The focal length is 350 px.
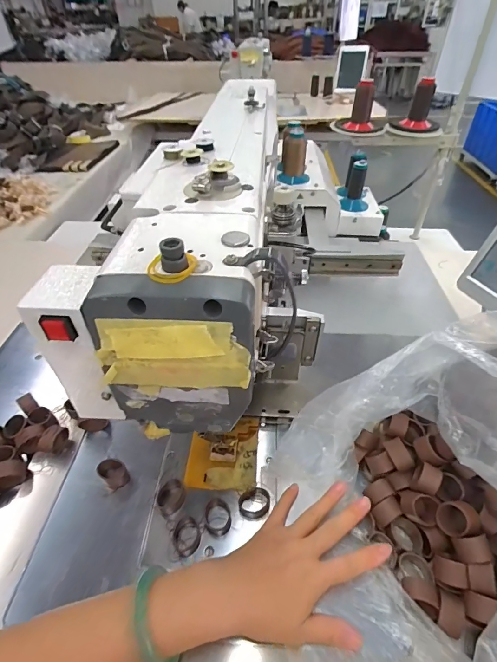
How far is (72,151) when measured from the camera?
1629 mm

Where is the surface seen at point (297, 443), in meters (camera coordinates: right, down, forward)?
(0.055, 0.126, 0.391)

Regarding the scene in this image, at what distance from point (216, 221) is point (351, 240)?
551mm

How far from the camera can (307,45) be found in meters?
2.116

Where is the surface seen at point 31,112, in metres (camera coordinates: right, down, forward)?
(-0.973, -0.981, 1.559)

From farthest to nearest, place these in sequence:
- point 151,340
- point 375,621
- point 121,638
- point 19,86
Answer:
point 19,86 → point 375,621 → point 121,638 → point 151,340

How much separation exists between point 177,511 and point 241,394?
18.5 cm

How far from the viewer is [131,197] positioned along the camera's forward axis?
337 millimetres

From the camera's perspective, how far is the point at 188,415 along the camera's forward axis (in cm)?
28.7

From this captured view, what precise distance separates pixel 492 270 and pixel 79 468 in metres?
0.586

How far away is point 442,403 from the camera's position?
329mm

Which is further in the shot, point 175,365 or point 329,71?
point 329,71

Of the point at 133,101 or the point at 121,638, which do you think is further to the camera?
the point at 133,101

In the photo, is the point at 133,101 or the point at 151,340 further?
the point at 133,101

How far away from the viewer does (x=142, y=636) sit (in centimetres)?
24.9

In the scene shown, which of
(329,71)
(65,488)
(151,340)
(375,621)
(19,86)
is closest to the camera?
(151,340)

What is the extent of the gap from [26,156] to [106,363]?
4.931 ft

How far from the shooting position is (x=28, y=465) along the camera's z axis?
390 millimetres

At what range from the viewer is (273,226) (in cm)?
33.0

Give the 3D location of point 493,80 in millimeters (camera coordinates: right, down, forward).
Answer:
(517, -531, 734)

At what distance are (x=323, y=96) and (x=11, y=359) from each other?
2.136 metres

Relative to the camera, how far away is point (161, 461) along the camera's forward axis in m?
0.408

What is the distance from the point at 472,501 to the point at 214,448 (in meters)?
0.263
